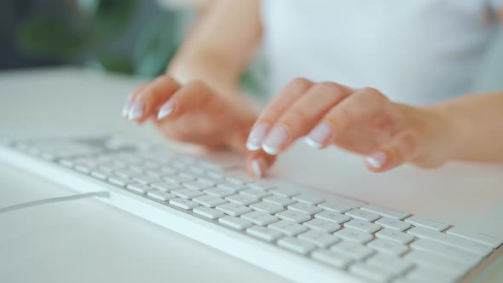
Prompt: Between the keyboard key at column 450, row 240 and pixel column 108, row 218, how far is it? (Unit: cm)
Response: about 13.0 cm

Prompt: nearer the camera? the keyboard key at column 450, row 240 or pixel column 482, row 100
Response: the keyboard key at column 450, row 240

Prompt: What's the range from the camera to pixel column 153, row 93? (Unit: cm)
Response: about 34.9 cm

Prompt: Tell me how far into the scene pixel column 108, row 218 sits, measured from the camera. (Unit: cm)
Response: about 28.6 cm

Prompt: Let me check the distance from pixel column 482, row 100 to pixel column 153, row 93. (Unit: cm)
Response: about 16.1 cm

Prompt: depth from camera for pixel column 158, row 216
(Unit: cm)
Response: about 27.5 cm

